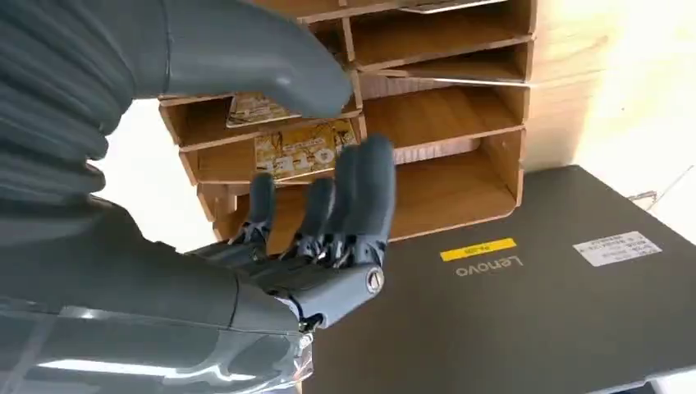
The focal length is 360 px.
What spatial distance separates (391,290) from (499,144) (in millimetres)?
163

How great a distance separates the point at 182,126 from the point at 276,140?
55 mm

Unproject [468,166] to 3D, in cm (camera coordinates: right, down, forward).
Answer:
(9.1, -2.6, 27.1)

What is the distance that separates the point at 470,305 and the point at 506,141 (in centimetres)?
14.6

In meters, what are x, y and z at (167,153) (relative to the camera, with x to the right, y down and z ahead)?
(-0.165, -0.042, 0.321)

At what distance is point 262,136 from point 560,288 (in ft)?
0.922

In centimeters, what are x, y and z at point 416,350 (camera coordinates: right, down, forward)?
(5.4, 11.9, 28.0)

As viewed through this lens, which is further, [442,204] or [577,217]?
[577,217]

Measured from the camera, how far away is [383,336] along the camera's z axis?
295mm

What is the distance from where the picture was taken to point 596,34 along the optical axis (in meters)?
0.319

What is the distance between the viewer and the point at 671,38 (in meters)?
0.342

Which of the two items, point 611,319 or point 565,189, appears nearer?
point 611,319

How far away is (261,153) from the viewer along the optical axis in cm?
19.4

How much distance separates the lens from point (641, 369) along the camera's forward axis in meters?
0.243

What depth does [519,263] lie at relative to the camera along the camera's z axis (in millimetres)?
339

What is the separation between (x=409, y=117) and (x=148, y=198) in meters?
0.282

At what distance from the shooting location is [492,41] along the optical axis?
0.199 meters

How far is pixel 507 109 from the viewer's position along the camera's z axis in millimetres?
236

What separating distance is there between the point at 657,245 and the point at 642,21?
0.676ft

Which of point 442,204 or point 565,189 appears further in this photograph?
point 565,189

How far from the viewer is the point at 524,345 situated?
0.270 metres
